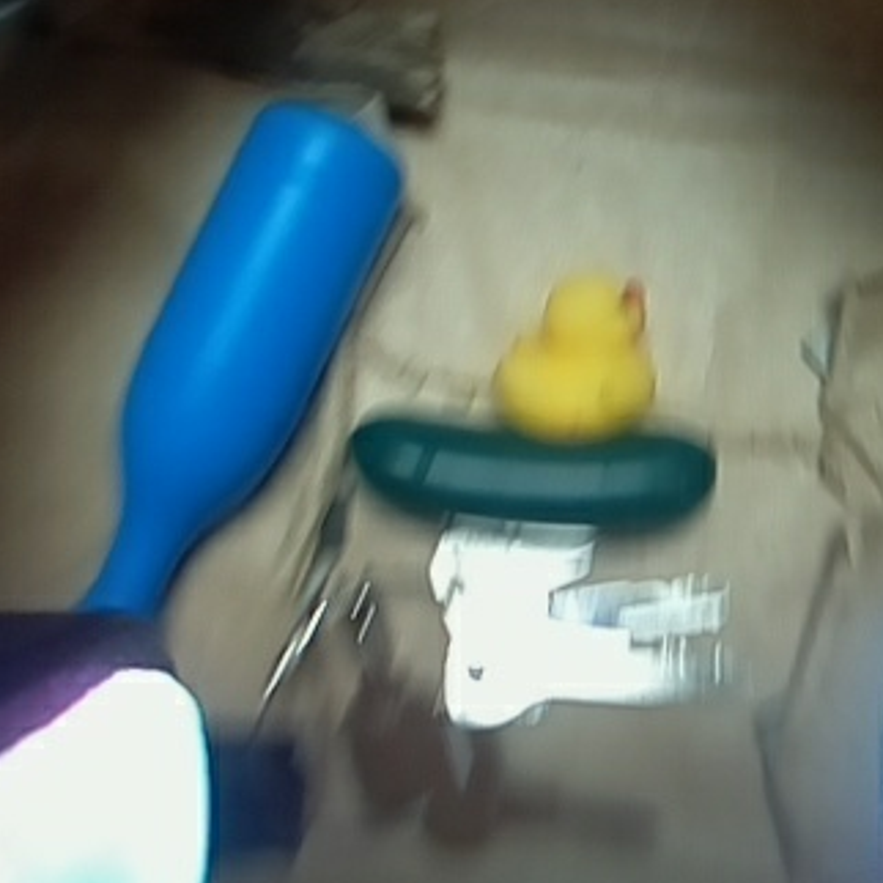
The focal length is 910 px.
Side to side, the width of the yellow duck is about 29 mm.
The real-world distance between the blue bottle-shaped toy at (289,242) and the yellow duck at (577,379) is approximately 61 mm.
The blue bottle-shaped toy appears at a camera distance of 170 mm.
